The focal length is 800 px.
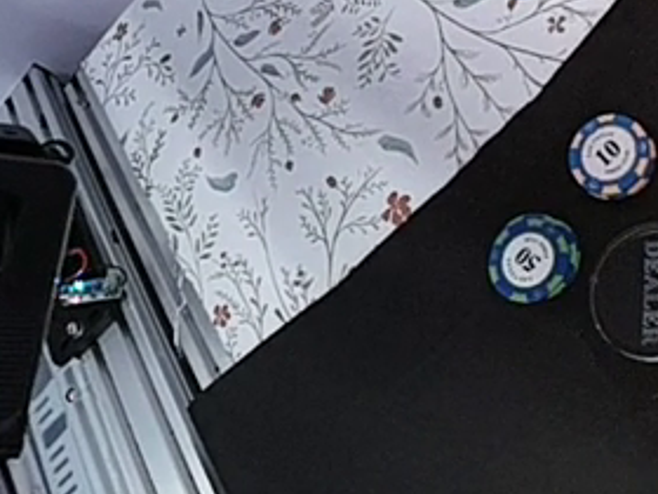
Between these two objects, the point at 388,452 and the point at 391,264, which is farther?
the point at 391,264

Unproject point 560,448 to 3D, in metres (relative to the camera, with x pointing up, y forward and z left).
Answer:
(-0.088, 0.343, -0.105)

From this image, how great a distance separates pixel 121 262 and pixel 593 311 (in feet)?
1.107

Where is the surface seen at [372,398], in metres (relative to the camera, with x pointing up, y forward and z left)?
(-0.076, 0.402, -0.023)

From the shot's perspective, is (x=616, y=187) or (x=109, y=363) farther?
(x=109, y=363)

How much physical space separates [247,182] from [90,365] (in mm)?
171

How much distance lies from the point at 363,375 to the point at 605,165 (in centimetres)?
15.9

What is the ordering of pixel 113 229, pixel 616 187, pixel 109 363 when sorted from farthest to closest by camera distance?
pixel 113 229, pixel 109 363, pixel 616 187

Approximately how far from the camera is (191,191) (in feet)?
1.754

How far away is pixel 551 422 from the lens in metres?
0.349

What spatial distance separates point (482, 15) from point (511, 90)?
0.179ft

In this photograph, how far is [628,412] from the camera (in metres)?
0.330

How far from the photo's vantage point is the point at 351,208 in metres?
0.455

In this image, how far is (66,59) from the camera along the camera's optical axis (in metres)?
0.737

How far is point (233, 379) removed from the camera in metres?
0.445

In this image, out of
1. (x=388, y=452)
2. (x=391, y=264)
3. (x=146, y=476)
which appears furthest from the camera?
(x=146, y=476)

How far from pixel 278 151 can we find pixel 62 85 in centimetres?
30.9

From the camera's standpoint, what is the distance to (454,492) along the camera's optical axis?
362mm

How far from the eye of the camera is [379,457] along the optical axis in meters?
0.390

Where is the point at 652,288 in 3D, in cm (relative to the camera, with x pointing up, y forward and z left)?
(-1.8, 33.9, -14.4)

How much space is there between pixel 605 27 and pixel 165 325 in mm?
322

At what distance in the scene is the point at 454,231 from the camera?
1.333 feet

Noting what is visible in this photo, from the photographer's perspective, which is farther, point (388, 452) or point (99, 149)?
point (99, 149)
